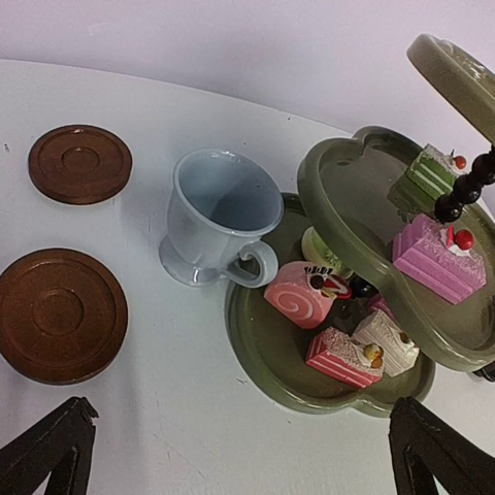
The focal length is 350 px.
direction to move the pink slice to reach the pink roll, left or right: left
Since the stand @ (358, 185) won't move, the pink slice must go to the left in the image to meet it.
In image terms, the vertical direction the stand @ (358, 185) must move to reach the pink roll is down.
